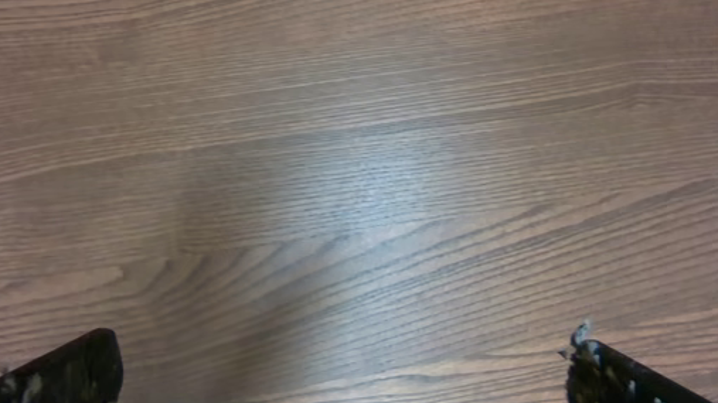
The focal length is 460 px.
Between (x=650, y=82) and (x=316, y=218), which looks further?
(x=650, y=82)

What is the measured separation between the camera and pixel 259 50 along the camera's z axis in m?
0.402

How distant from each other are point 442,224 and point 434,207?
0.055 feet

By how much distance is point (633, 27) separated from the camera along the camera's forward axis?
0.452 m

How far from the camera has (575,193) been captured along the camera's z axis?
0.426m

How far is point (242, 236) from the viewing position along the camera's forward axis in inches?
15.09

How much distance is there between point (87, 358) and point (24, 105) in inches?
15.05

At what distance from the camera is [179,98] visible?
0.388 metres

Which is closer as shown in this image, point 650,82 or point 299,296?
point 299,296

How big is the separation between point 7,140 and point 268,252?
231mm

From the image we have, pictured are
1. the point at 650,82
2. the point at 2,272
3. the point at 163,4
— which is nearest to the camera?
the point at 2,272

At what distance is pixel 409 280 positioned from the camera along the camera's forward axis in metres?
0.398

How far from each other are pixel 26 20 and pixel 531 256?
0.482m

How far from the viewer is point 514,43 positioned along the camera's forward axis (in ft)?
1.424

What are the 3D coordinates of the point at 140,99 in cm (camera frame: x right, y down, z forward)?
(-18.5, -8.6, 38.4)

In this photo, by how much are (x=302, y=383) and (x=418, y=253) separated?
145 millimetres

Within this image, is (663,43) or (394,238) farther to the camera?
(663,43)

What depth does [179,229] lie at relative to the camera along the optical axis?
37.7cm

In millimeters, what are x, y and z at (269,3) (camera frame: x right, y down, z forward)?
(-80, -177, 407)

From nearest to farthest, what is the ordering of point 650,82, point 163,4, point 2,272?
point 2,272 < point 163,4 < point 650,82

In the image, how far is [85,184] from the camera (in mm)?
371

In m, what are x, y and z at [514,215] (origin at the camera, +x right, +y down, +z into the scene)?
(0.140, 0.013, 0.416)

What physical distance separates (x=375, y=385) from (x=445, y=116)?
241mm
